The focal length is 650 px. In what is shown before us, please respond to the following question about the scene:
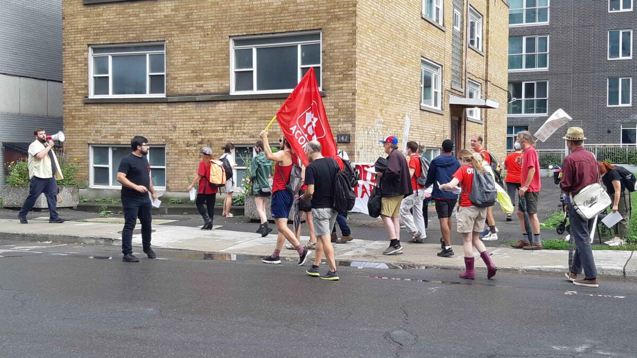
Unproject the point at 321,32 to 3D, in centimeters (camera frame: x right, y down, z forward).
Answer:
(7, -362, 1595)

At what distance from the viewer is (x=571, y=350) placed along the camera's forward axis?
5.32m

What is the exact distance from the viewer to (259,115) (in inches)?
650

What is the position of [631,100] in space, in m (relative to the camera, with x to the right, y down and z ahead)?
(18.08, -4.53, 37.22)

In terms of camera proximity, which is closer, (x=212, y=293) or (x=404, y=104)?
(x=212, y=293)

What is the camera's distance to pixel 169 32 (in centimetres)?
1728

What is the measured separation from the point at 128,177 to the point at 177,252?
6.39 ft

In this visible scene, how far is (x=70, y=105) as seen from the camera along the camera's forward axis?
1836cm

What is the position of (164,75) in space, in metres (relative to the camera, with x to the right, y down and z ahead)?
(-4.18, -2.83, 17.55)

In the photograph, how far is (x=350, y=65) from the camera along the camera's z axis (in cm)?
1557

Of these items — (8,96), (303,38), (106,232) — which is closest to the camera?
(106,232)

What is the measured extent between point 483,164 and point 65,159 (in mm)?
12437

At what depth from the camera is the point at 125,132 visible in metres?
17.9

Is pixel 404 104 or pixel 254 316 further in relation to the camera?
pixel 404 104

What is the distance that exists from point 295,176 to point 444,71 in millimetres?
12468

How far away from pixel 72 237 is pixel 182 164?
5630 millimetres

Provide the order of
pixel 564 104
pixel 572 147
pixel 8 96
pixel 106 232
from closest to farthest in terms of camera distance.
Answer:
pixel 572 147
pixel 106 232
pixel 8 96
pixel 564 104

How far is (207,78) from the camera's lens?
17.0 meters

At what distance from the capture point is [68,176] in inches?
671

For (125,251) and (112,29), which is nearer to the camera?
(125,251)

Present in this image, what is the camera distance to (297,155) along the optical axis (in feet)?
32.2

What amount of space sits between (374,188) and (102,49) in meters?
11.1

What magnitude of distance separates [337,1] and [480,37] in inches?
422
